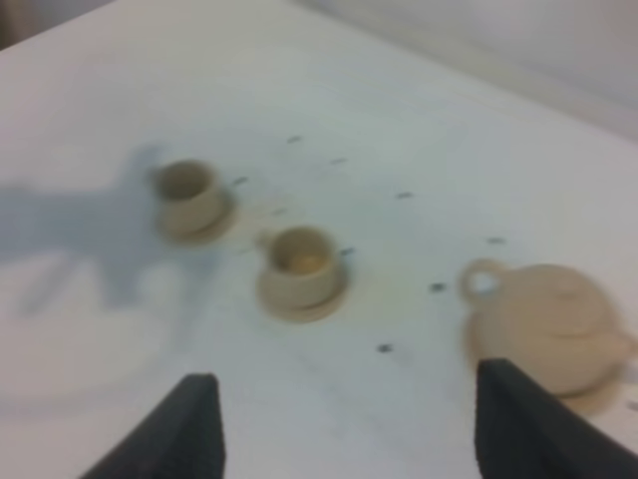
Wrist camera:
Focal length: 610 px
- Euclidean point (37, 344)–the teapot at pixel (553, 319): 37.1 cm
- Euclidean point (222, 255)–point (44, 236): 16.7 cm
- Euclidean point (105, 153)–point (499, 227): 39.3 cm
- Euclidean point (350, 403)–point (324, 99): 36.5 cm
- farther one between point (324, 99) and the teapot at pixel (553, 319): point (324, 99)
